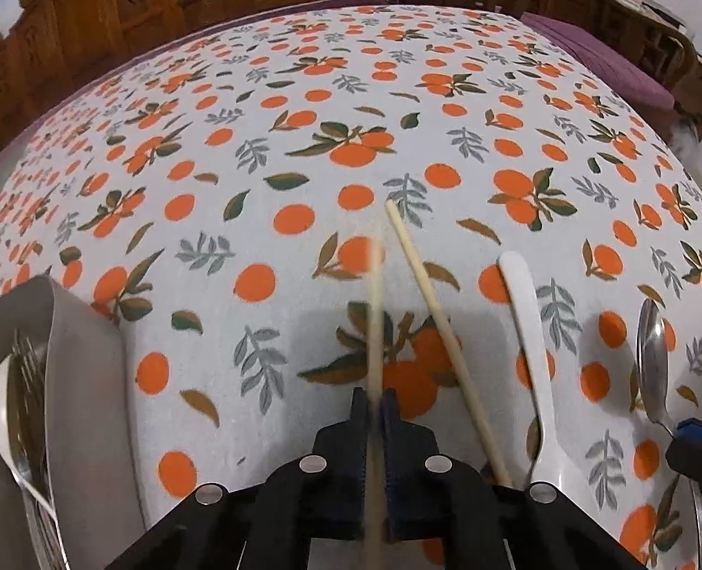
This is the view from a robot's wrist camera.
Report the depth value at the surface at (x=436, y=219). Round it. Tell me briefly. In camera coordinates, the surface at (x=436, y=219) has a depth of 17 centimeters.
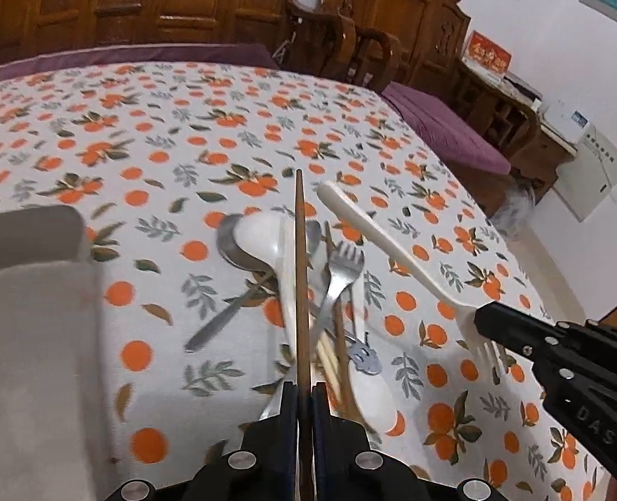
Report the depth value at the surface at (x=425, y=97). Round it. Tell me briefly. In camera coordinates, the surface at (x=425, y=97) has a depth of 128 centimeters.
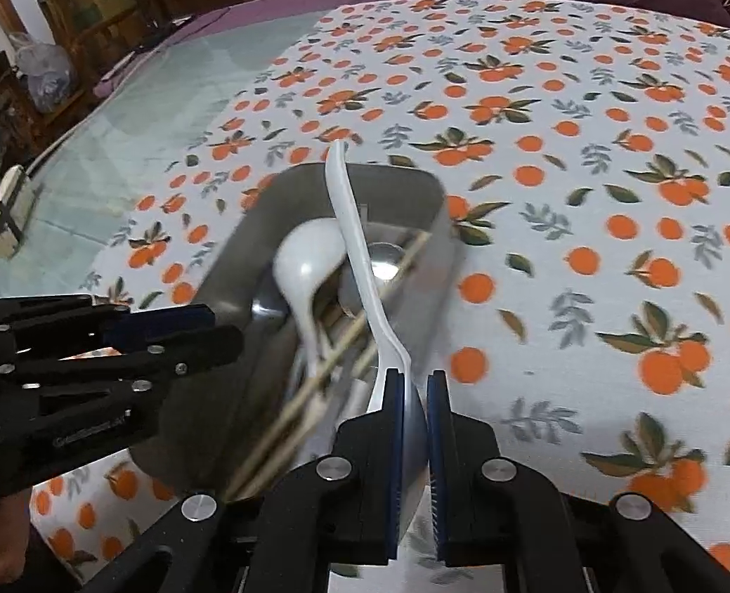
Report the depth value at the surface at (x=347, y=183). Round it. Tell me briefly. In camera coordinates, the surface at (x=347, y=183) has a depth of 17 centimeters.
